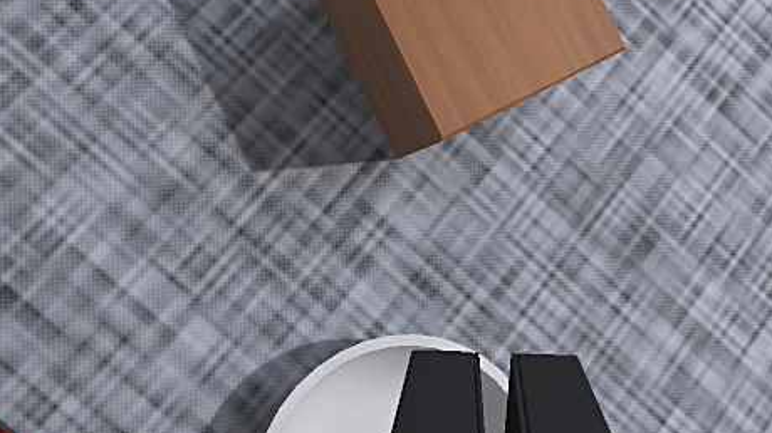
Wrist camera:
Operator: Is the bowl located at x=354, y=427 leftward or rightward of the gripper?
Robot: left
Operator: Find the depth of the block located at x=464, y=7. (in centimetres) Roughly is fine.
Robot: about 22 cm
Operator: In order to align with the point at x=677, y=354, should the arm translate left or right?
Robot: right
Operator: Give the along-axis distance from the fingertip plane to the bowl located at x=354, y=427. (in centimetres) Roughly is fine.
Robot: about 11 cm
